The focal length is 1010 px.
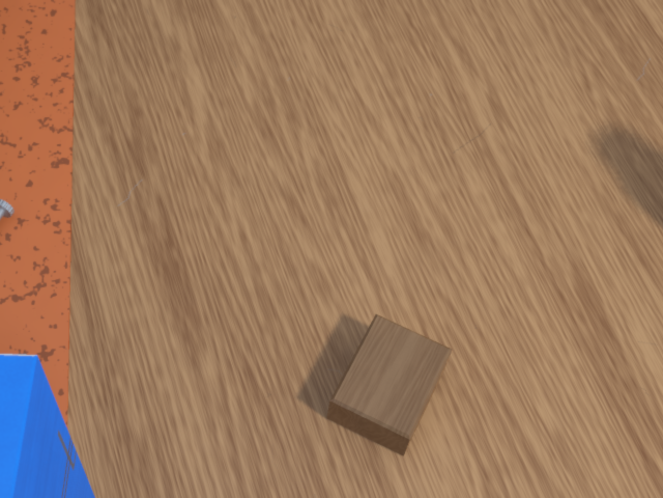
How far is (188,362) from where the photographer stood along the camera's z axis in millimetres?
521

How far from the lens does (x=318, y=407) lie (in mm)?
513

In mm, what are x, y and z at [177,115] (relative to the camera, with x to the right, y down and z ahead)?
(-92, -80, 604)

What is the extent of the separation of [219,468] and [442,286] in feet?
0.515

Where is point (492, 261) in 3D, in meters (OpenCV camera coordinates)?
(0.090, 0.007, 0.566)

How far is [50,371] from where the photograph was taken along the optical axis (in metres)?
0.510

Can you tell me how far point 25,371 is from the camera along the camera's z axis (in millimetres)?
290

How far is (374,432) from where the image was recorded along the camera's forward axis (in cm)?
49.5

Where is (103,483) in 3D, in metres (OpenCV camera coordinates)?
(-0.110, 0.113, 0.485)

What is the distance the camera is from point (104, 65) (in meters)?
0.620

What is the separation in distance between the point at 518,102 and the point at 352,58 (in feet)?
0.349

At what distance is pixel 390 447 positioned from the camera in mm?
501

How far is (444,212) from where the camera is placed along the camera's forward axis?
581 millimetres

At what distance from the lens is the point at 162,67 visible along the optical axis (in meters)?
0.622
